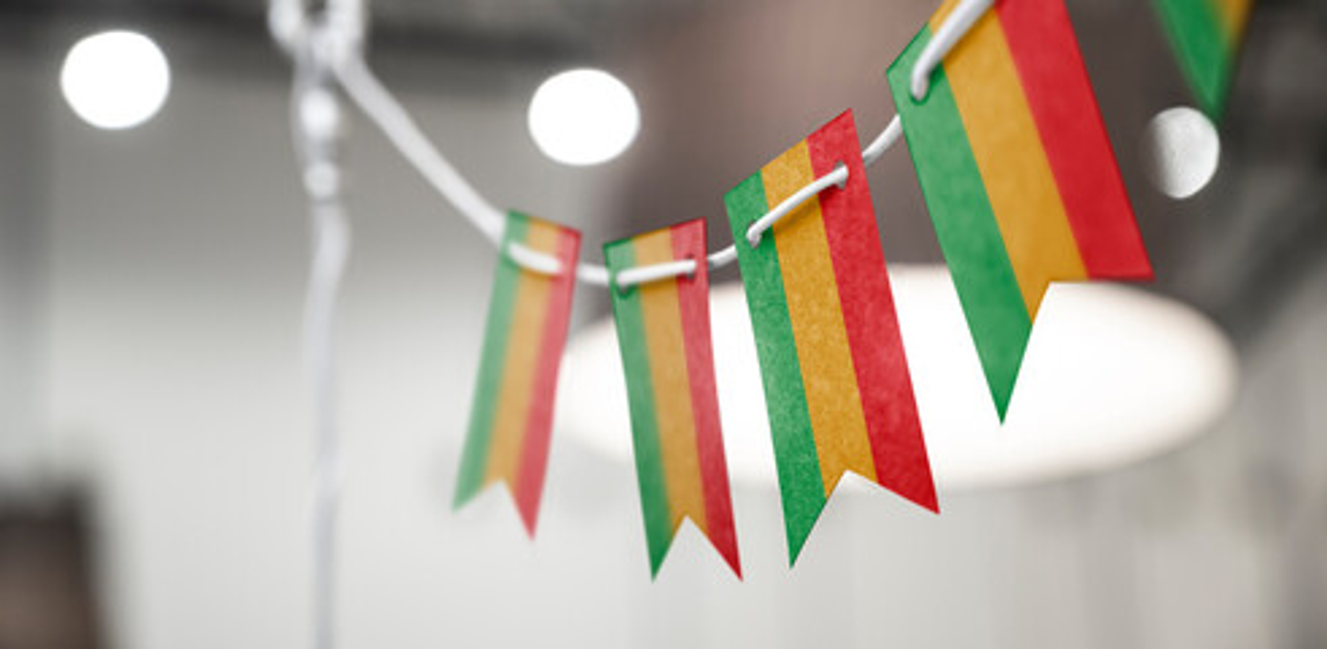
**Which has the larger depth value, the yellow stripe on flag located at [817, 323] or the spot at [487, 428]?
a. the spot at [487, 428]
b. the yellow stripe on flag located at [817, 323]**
a.

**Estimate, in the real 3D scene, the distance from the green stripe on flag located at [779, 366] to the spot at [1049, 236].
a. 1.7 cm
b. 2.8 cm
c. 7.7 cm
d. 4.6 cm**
c.

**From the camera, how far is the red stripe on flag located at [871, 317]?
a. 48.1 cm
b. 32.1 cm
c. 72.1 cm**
b.

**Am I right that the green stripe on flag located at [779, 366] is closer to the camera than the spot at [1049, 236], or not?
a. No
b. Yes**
a.

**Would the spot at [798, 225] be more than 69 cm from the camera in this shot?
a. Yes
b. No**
b.

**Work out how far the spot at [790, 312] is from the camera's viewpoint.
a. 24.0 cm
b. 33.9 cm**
b.

